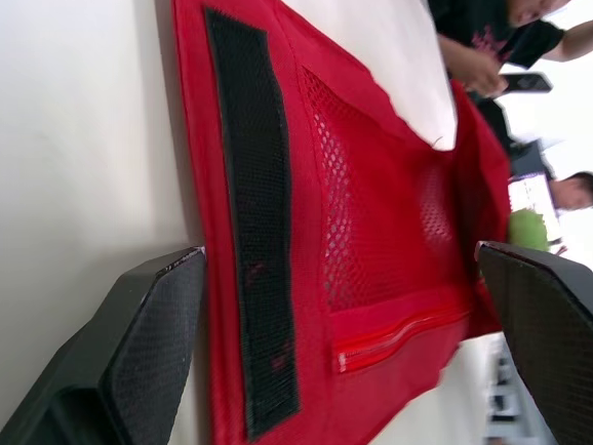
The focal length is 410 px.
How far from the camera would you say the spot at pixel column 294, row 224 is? approximately 120 mm
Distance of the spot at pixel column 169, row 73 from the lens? approximately 105 mm
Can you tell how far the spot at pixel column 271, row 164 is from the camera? approximately 116 mm
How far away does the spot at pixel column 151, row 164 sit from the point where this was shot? approximately 96 mm
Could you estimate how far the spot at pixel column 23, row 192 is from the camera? approximately 74 mm
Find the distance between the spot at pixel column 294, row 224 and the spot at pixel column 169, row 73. approximately 53 mm
